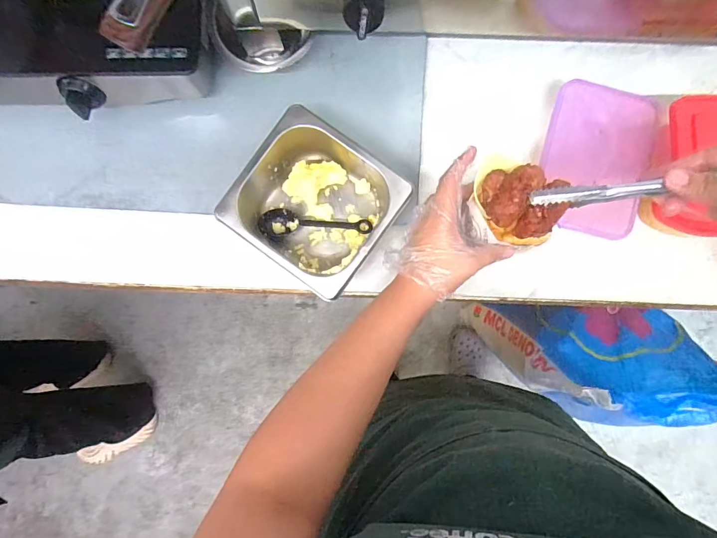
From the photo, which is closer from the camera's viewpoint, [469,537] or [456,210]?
[469,537]

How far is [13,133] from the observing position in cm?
53.9

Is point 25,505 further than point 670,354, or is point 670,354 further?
point 25,505

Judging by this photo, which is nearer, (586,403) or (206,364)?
(586,403)

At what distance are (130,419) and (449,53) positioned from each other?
4.292 feet

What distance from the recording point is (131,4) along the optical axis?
26.6 centimetres

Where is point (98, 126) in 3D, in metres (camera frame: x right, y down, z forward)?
(-0.356, -0.196, 0.543)

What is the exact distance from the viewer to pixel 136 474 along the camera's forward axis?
1.239 meters

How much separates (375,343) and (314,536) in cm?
14.7

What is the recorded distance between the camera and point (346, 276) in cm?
44.4

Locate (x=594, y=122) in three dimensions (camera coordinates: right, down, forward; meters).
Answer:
(0.275, -0.172, 0.463)

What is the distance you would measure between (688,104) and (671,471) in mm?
1239

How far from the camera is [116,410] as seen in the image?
1.179m

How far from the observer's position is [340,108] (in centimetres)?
51.9

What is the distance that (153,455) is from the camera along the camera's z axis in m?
1.237

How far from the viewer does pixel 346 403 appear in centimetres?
32.0

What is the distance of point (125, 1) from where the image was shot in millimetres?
265

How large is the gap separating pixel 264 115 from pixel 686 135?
1.602ft

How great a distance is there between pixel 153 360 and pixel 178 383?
11.3 centimetres

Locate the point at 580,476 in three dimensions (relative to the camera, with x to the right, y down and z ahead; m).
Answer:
(0.133, 0.124, 0.237)

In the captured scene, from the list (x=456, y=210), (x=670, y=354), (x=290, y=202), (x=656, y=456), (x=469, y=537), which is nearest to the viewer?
(x=469, y=537)

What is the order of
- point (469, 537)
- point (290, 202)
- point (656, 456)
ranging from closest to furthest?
point (469, 537) → point (290, 202) → point (656, 456)

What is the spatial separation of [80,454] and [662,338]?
1521 mm
